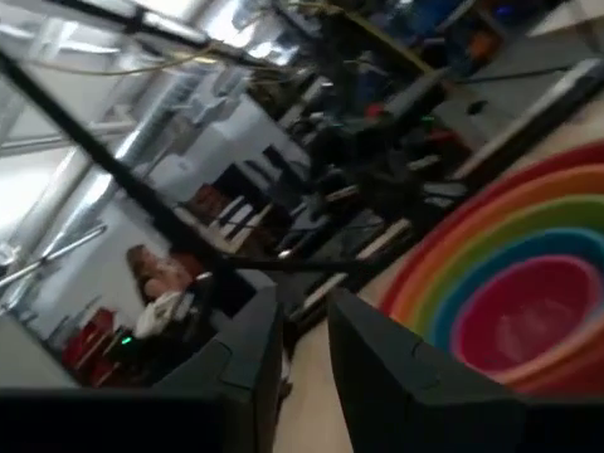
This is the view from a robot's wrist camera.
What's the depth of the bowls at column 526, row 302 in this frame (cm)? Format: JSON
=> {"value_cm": 35.4}
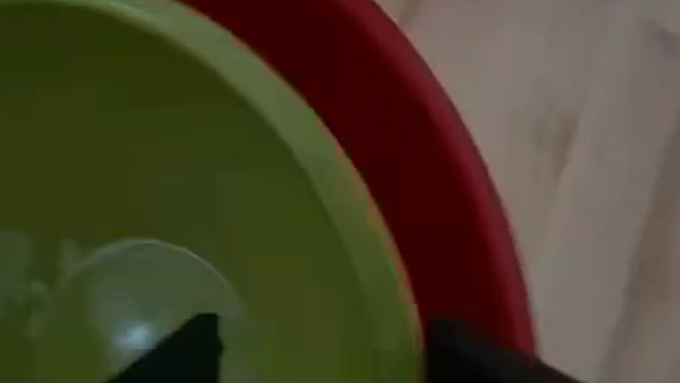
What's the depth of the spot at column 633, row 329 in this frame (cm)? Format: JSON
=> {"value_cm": 26.8}
